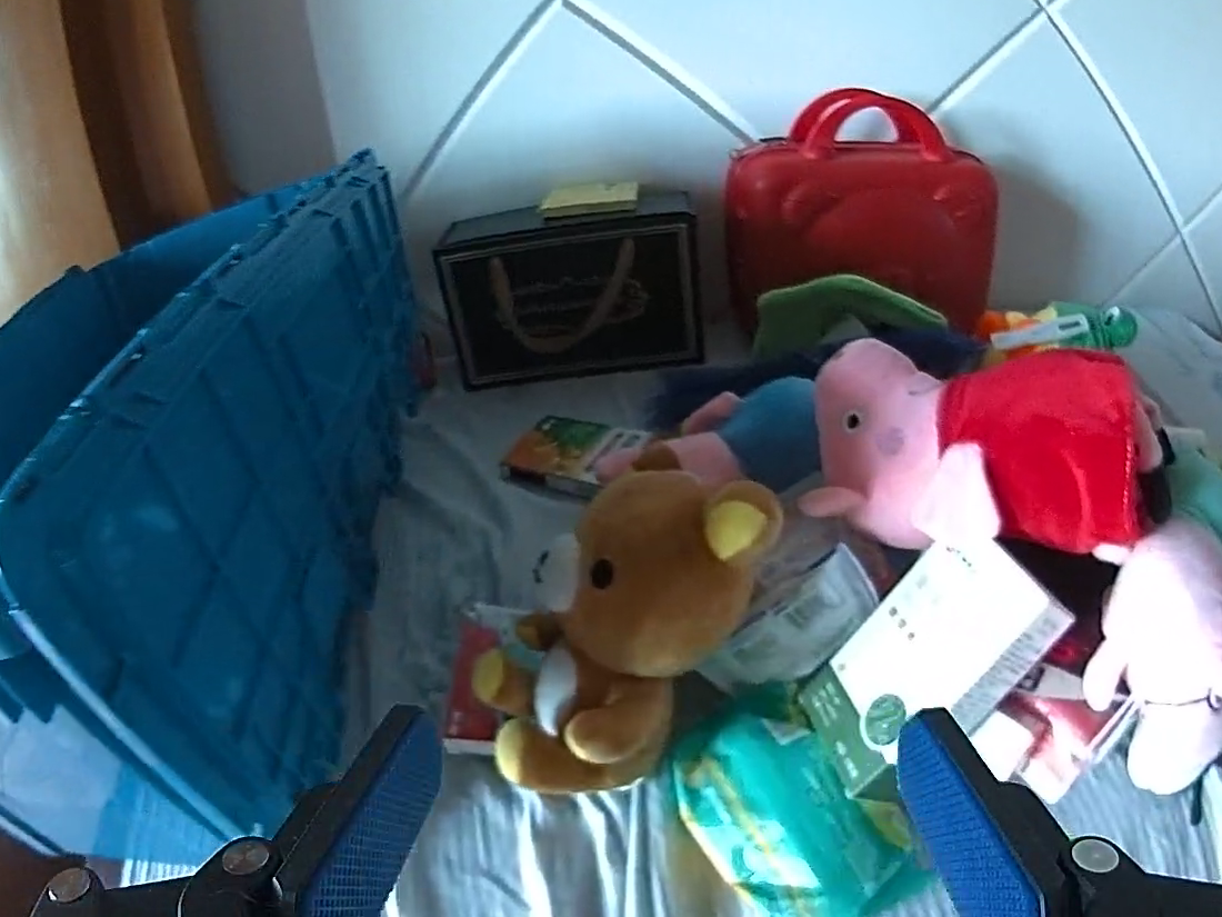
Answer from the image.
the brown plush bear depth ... 12 in
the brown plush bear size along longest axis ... 7 in
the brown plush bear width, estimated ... 4 in
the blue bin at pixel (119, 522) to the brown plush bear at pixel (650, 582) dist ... 9 in
